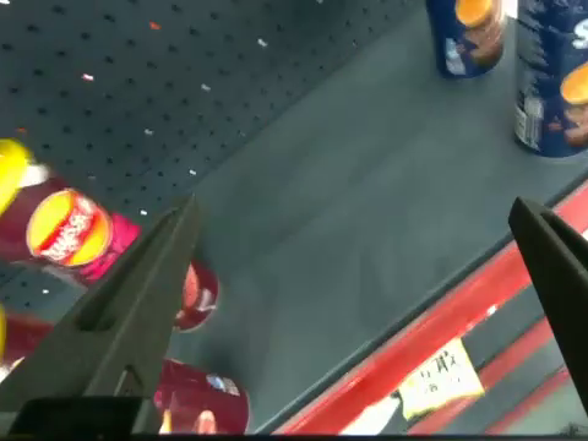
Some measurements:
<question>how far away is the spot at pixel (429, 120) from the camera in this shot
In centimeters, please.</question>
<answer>38.2 cm</answer>
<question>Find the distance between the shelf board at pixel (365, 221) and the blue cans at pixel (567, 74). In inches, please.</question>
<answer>7.2 in</answer>
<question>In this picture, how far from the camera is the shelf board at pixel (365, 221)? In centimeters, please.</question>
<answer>35.6 cm</answer>
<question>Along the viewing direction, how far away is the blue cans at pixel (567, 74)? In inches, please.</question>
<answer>9.5 in</answer>
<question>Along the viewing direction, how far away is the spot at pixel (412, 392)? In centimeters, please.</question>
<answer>63.2 cm</answer>
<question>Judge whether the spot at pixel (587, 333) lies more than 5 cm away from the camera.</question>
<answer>yes</answer>
